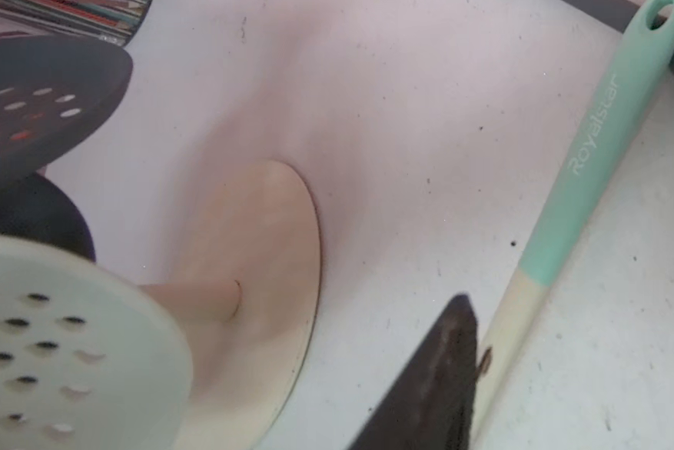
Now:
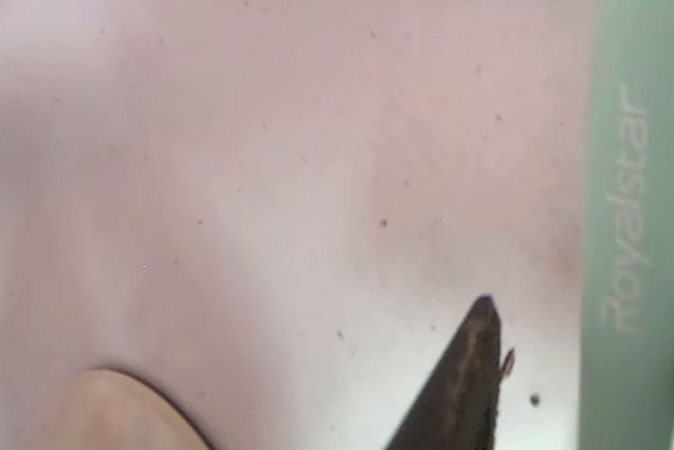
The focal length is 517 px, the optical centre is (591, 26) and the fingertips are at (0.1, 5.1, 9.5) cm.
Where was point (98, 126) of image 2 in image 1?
[357, 31]
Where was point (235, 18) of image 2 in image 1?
[459, 5]
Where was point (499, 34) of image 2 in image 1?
[576, 56]
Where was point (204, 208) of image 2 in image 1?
[390, 92]
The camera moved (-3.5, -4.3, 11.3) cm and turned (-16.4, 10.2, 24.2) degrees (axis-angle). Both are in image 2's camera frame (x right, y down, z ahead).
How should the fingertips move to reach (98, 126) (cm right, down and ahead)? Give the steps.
Match in image 1: (357, 31)
Lens distortion: small
Corrected for the turn = (357, 31) rotated by (16.4, -10.2, -24.2) degrees = (228, 6)
Shift in x = 228 − 98 = 130 px
Pixels from centre = 228 − 591 = -363 px
Depth = (focal length × move right − pixels from centre × move ahead) ÷ shift = (517 × (-3.5) − (-363) × 11.3) ÷ 130 = (-1809.5 − (-4101.9)) ÷ 130 = 2292.4 ÷ 130 = 17.6 cm
Right of the camera ≈ -16.8 cm
Down from the camera ≈ 3.2 cm
From the fingertips = (right, down, depth) − fingertips = (-16.8, 3.2, 17.6) − (0.1, 5.1, 9.5) = (-16.9, -1.9, 8.1) cm
Is that point where the fingertips would close? no
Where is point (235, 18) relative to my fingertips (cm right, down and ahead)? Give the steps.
Match in image 1: (459, 5)
Lens distortion: small
Corrected for the turn = (459, 5) rotated by (16.4, -10.2, -24.2) degrees = (320, -67)
Shift in x = 320 − 235 = 85 px
Pixels from centre = 320 − 591 = -271 px
Depth = (focal length × move right − pixels from centre × move ahead) ÷ shift = (517 × (-3.5) − (-271) × 11.3) ÷ 85 = (-1809.5 − (-3062.3)) ÷ 85 = 1252.8 ÷ 85 = 14.7 cm
Right of the camera = (x − centre x) × depth ÷ focal length = (235 − 591) × 14.7 ÷ 517 = -10.1 cm
Down from the camera = (y − centre y) × depth ÷ focal length = (18 − 26) × 14.7 ÷ 517 = -0.2 cm
From the fingertips = (right, down, depth) − fingertips = (-10.1, -0.2, 14.7) − (0.1, 5.1, 9.5) = (-10.2, -5.3, 5.2) cm
Is that point where the fingertips would close? no
